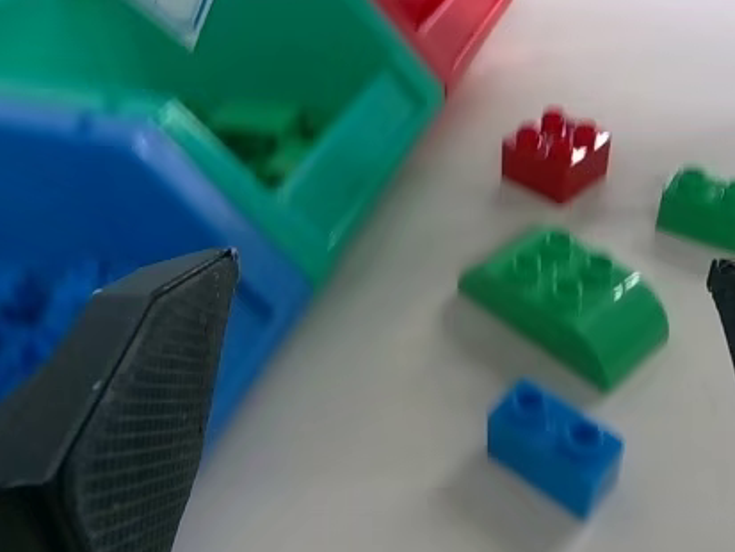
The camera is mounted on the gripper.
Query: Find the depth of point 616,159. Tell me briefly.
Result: It's 293 millimeters away.
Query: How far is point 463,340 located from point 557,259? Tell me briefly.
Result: The distance is about 41 millimeters.
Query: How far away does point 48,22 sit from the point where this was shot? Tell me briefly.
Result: The depth is 300 millimeters.
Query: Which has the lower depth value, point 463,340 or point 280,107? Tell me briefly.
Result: Point 463,340 sits closer.
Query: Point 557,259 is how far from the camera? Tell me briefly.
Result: Its depth is about 222 millimeters.
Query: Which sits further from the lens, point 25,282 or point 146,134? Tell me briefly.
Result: Point 25,282.
